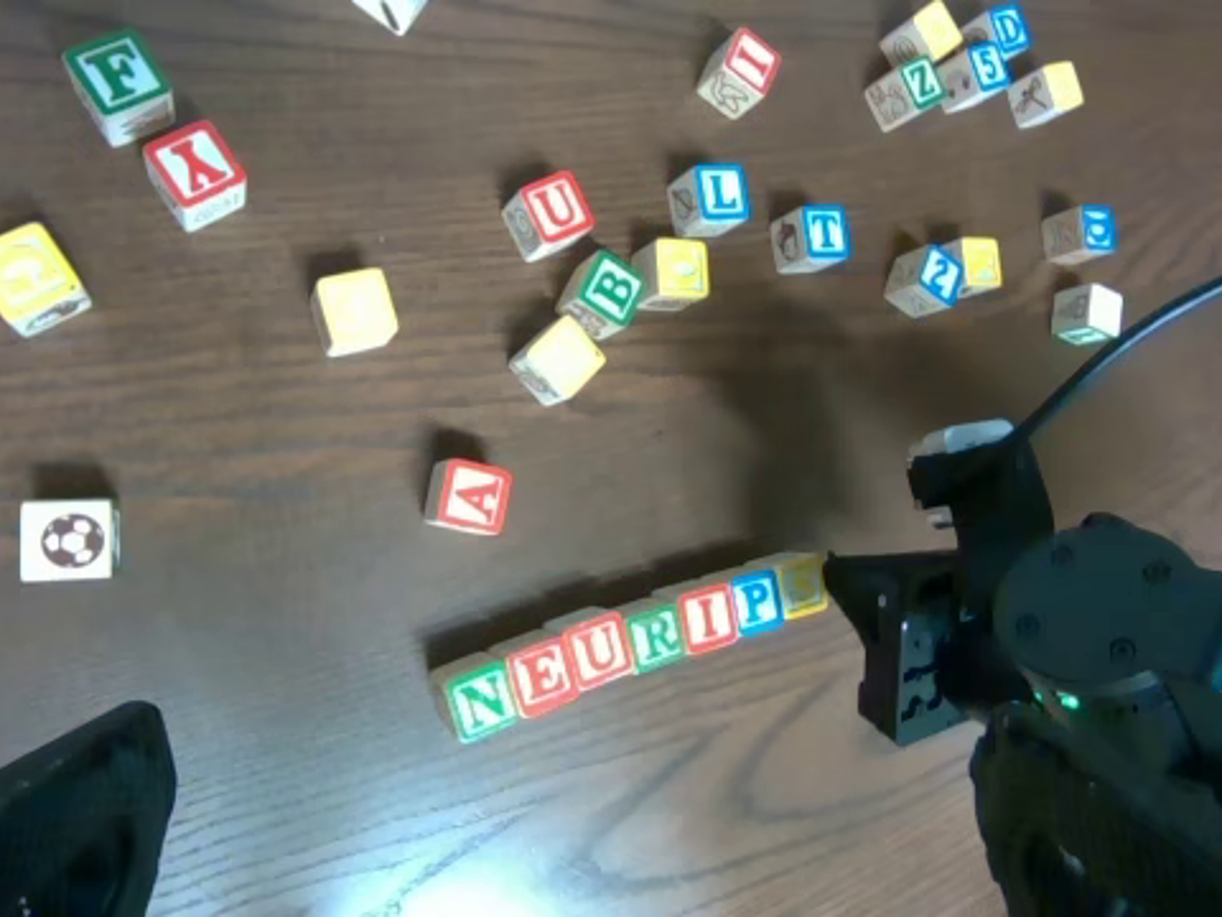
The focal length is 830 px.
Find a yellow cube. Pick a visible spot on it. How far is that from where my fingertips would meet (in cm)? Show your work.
Where the fingertips would meet: at (558, 752), depth ≈ 9.5 cm
Yellow cube: at (352, 309), depth ≈ 36.2 cm
Forward = object depth − fingertip depth = 36.2 − 9.5 = 26.7 cm
Right of the fingertips ≈ -9.3 cm
Down from the fingertips ≈ -10.0 cm
Straight-line distance = √(forward² + right² + down²) = √(26.7² + (-9.3)² + (-10.0)²) = 30.0 cm
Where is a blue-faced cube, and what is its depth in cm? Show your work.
Pixel: (810, 240)
Opposite edges: (772, 244), (849, 231)
Span in pixels = √((849 − 772)² + (244 − 231)²) = 78 px
Physical span ≈ 4.3 cm
Distance from the camera = focal length × physical span ÷ span in pixels = 830 × 4.3 ÷ 78 = 45.8 cm
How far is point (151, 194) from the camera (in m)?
0.364
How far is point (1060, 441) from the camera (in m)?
0.568
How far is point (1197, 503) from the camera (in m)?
0.621
